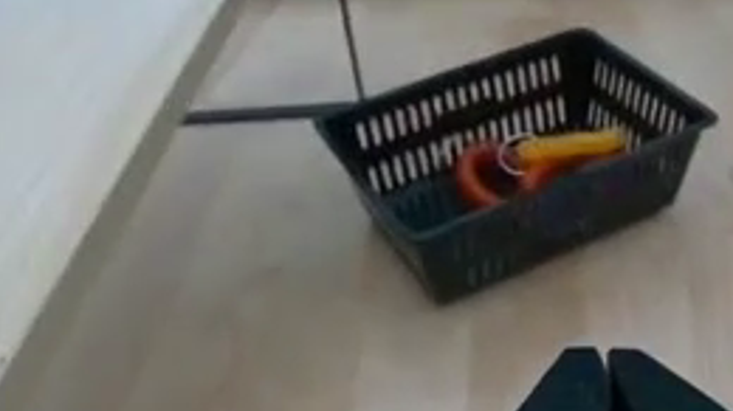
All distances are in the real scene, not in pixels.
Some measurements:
Input: Can you measure the spot at (584, 375) to the spot at (562, 302)?
Output: 30.4 cm
Input: Can you measure the spot at (60, 212) to the spot at (455, 316)?
Output: 19.6 cm
Input: Can you measure the spot at (77, 94) to the spot at (466, 249)?
Output: 16.2 cm
Input: Depth estimate for the spot at (562, 302), please.
Output: 39.0 cm
Input: Work out how far the spot at (77, 94) is from the camera's viewpoint.
Output: 29.4 cm
Input: What margin of depth does the spot at (666, 133) have over the spot at (584, 375)?
Output: 32.7 cm
